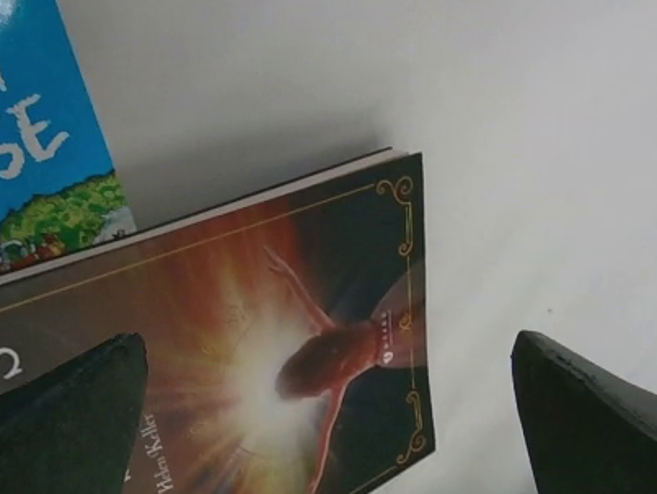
Query: Which one's further back, the spot at <20, 198> or the spot at <383, 136>?
Result: the spot at <383, 136>
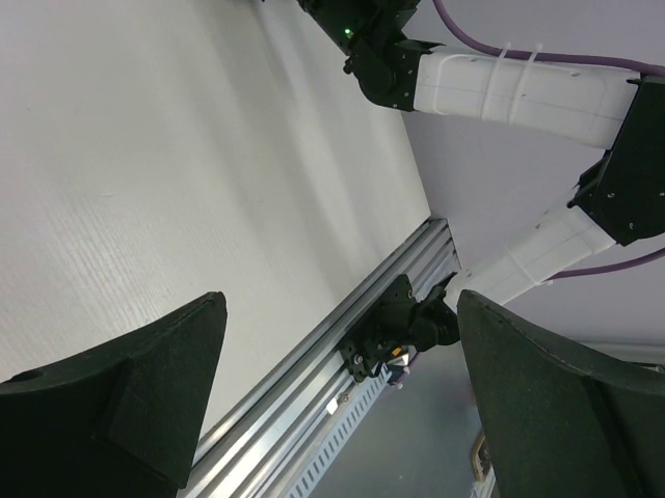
Query: Which one's further back, the spot at <171, 294> or the spot at <568, 178>?
Result: the spot at <568, 178>
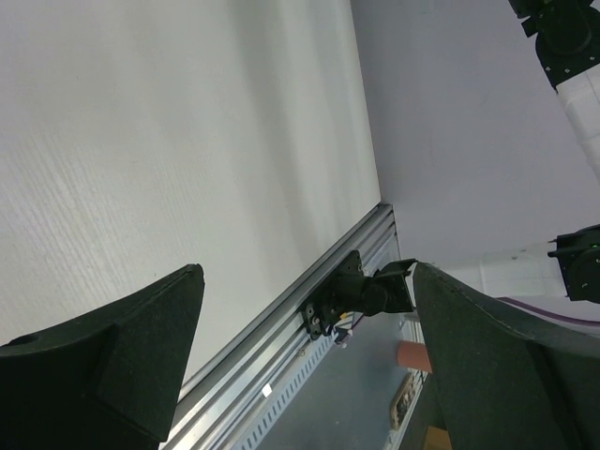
Query: Which one's further back, the spot at <350, 309> or the spot at <401, 157>?
Result: the spot at <401, 157>
